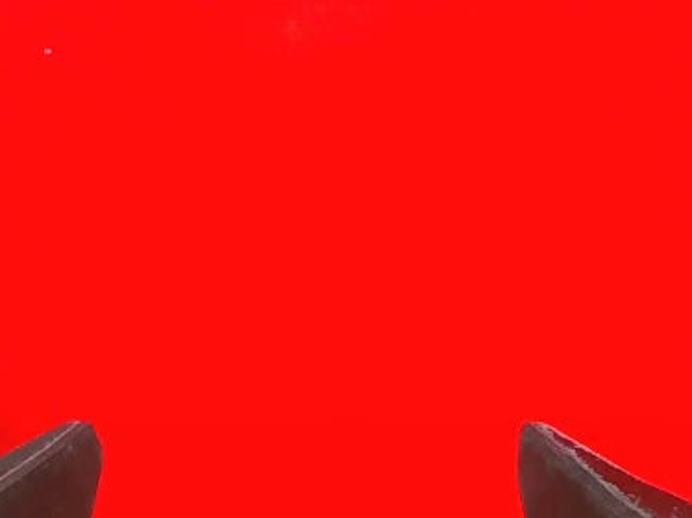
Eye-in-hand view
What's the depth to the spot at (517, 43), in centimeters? 28.0 centimeters.
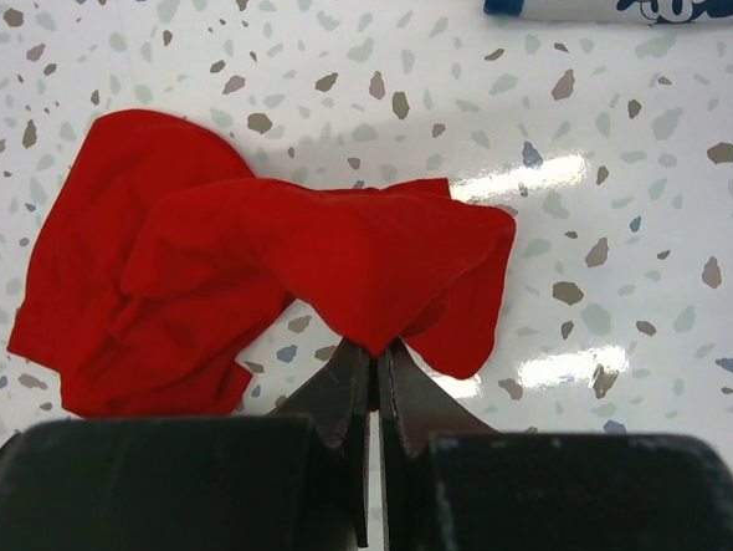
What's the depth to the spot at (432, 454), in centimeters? 3.6 centimeters.
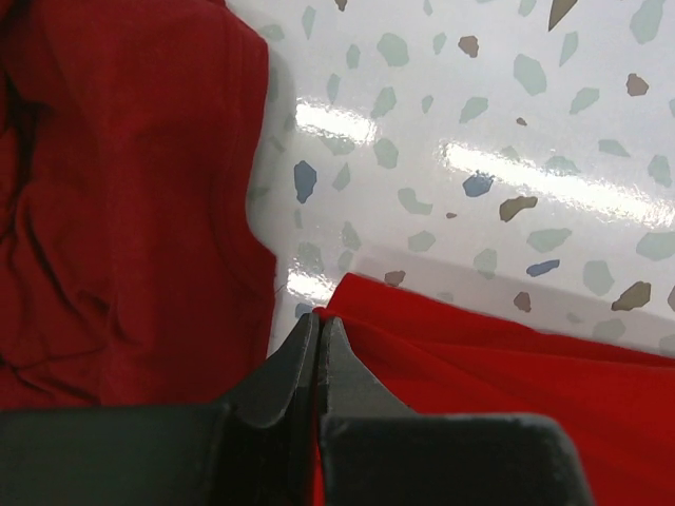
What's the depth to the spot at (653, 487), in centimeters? 18.5 centimeters.
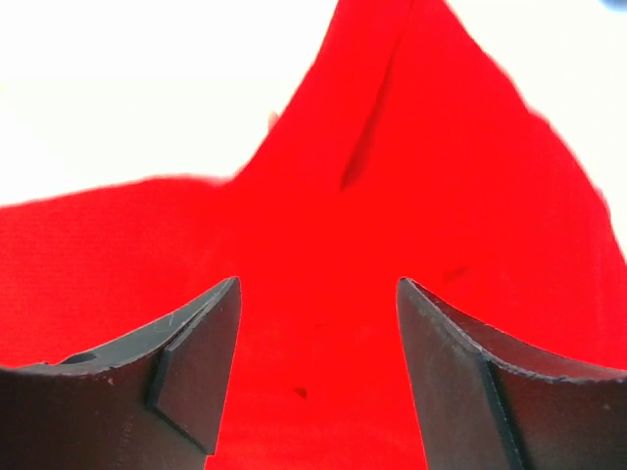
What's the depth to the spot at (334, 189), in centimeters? 25.5 centimeters.
